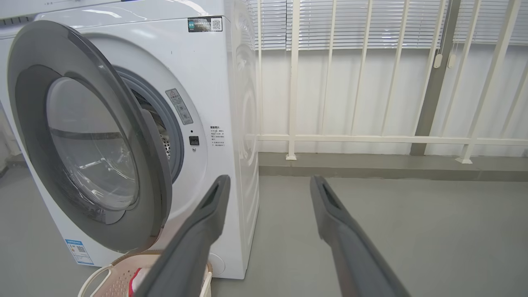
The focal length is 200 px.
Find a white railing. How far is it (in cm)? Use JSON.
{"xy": [292, 137], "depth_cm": 140.5}
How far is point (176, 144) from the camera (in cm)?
48.9
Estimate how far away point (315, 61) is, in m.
1.35
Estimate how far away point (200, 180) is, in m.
0.52
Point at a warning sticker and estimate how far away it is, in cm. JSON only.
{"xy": [173, 95], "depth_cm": 44.6}
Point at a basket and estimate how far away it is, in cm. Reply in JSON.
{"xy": [114, 286], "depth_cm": 54.7}
